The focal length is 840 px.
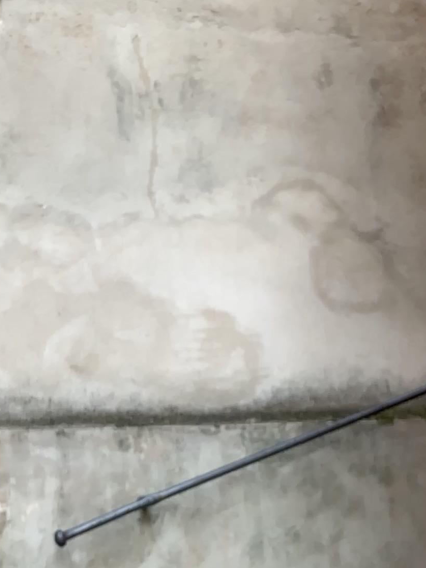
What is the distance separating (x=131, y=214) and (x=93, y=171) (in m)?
0.21

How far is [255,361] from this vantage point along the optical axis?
3.00m

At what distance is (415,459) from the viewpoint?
3.01 meters

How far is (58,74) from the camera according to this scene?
10.1 feet

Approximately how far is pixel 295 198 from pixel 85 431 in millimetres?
1212

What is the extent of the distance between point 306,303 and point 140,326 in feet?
2.12

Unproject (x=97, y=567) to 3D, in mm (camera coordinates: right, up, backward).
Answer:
(-370, -907, -2608)

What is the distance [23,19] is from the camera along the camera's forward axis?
10.1 feet

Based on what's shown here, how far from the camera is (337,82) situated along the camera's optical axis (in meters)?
3.41

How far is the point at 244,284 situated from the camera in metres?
3.09

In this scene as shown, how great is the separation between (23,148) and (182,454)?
1.21 m

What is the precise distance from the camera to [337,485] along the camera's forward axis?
9.54 feet

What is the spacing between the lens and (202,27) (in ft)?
10.8

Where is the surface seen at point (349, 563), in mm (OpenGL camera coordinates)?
(470, -962, -2847)

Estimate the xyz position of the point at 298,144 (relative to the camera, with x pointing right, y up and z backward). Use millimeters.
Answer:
(331, 538, -3309)

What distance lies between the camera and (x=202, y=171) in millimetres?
3165
